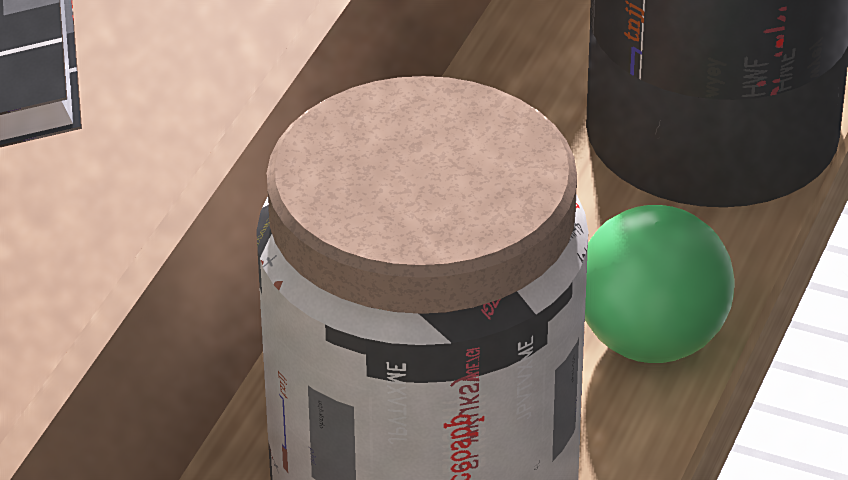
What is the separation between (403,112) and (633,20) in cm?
13.8

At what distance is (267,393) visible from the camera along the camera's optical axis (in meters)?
0.738

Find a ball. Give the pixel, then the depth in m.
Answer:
[657, 284], 0.788 m

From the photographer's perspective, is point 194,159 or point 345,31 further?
point 194,159

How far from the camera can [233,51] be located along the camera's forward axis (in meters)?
0.918

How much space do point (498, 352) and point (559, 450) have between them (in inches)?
2.02

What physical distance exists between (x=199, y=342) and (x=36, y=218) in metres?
0.106

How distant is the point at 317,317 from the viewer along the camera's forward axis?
69.2 centimetres

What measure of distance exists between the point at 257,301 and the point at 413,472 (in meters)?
0.111

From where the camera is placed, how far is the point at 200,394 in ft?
2.573

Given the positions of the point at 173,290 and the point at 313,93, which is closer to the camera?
the point at 173,290

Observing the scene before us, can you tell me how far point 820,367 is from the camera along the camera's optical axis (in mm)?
1733

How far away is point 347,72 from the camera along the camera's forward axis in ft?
2.724

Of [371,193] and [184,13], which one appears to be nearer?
[371,193]

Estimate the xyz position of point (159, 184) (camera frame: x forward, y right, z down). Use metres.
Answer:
(0.871, -0.077, -0.016)

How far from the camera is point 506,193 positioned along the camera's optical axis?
695mm

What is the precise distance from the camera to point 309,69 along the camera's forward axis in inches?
31.52

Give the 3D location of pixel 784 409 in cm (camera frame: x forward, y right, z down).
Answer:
(170.7, 20.6, 9.7)
